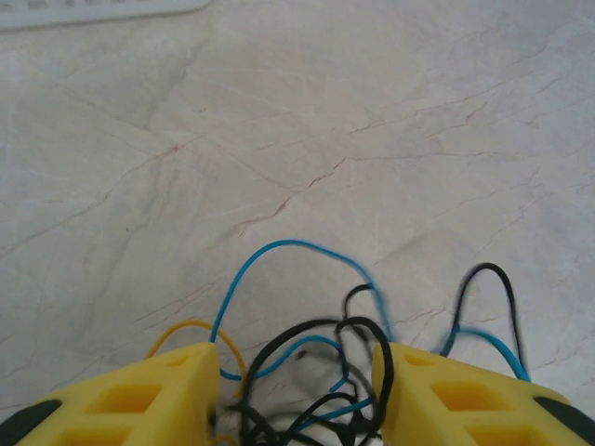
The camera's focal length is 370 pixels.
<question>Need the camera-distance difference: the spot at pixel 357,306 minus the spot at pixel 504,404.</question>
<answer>9.4 cm</answer>
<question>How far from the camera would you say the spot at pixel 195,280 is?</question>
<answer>14.4 cm</answer>
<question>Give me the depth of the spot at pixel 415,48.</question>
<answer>23.2 cm</answer>
